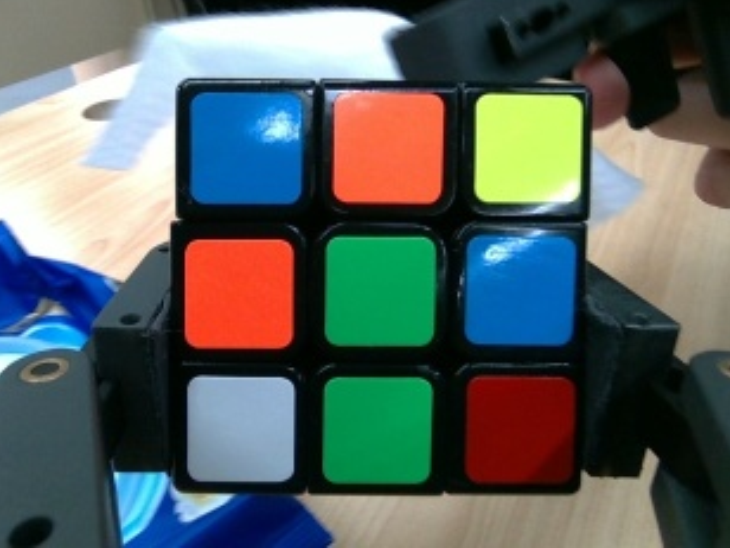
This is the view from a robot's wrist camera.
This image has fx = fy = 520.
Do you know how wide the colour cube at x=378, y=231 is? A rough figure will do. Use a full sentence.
Width-wise, the colour cube at x=378, y=231 comes in at 6 cm.
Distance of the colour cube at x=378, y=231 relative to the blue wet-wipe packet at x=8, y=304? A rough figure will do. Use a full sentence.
Taking depth into account, the blue wet-wipe packet at x=8, y=304 and the colour cube at x=378, y=231 are 22 cm apart.
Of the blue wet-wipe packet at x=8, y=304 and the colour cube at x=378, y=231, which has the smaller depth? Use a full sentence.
Between the blue wet-wipe packet at x=8, y=304 and the colour cube at x=378, y=231, the one closer to the camera is the colour cube.
